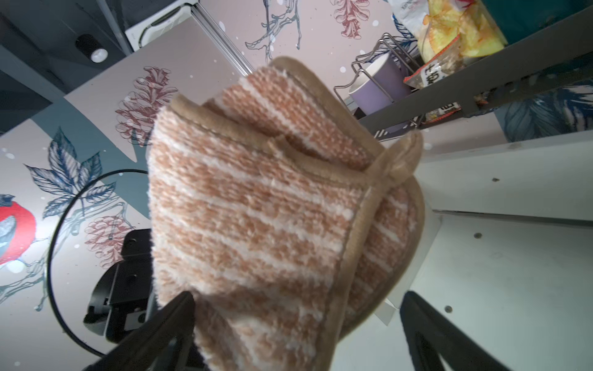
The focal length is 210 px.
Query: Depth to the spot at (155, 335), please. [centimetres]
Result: 6.7
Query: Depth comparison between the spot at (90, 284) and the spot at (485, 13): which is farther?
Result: spot at (90, 284)
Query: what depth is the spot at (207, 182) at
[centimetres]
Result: 8.3
